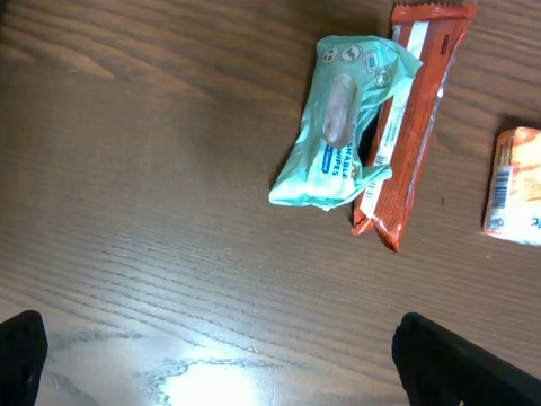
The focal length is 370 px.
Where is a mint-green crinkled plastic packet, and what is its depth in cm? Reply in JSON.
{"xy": [365, 69], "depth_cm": 22.1}
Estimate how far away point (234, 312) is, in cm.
27.3
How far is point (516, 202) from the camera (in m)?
0.240
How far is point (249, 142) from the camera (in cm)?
26.7
